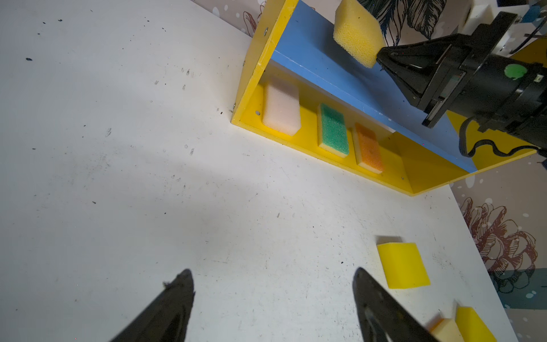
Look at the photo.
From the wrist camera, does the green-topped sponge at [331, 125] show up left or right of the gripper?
right
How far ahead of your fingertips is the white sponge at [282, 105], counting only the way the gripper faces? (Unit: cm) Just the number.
31.6
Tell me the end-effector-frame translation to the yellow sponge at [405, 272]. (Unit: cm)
23.7 to the right / 21.9 down / 16.0 forward
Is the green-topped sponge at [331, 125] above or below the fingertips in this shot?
above
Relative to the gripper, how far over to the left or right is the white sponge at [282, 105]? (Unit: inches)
0.9 to the right
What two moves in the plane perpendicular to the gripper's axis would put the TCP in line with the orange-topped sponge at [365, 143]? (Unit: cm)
23.0 to the right / 7.2 down
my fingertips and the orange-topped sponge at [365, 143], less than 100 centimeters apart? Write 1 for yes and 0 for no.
1
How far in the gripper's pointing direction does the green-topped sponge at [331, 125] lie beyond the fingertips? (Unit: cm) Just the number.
35.8
